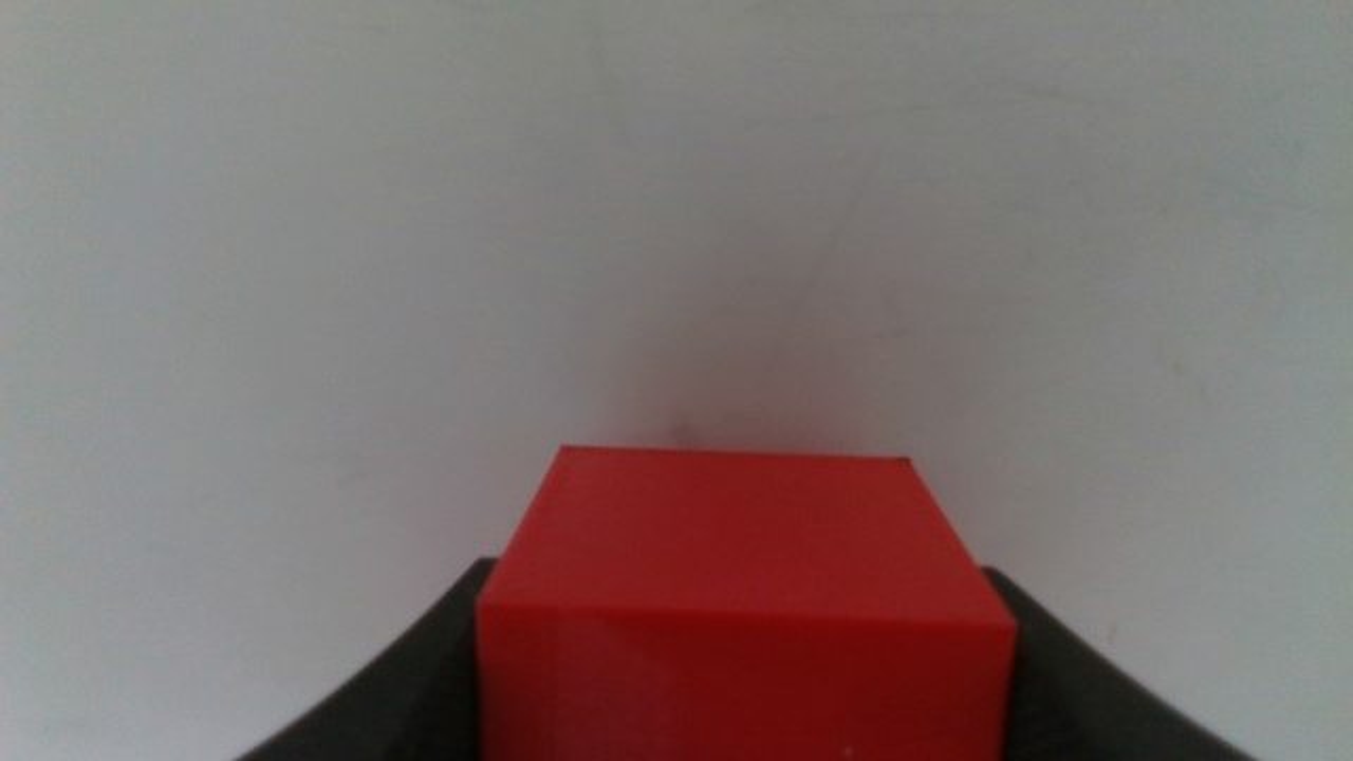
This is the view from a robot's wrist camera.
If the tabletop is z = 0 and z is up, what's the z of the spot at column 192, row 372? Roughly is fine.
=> 0.00 m
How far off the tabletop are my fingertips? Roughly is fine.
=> 0.04 m
